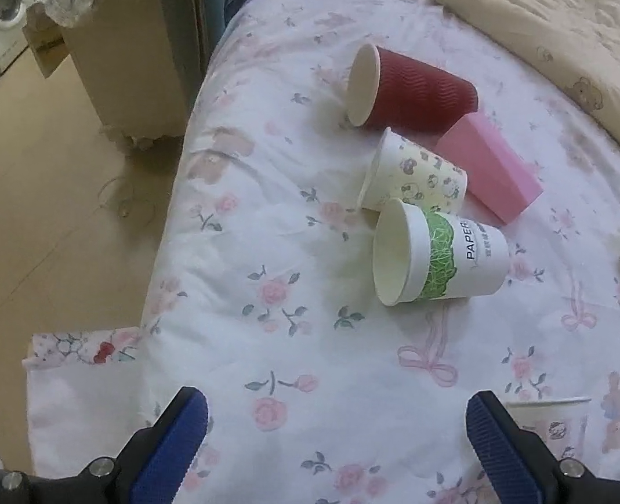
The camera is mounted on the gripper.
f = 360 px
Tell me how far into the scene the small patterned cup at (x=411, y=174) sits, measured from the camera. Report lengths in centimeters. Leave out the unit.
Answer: 24.2
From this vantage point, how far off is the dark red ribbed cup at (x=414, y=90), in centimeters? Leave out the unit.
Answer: 29.0
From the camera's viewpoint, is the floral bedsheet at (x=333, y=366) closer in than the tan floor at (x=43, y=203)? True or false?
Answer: True.
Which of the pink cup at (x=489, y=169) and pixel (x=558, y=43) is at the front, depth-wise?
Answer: pink cup at (x=489, y=169)
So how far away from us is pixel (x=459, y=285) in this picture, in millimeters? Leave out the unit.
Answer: 213
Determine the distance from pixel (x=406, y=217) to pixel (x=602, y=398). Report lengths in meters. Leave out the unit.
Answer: 0.240
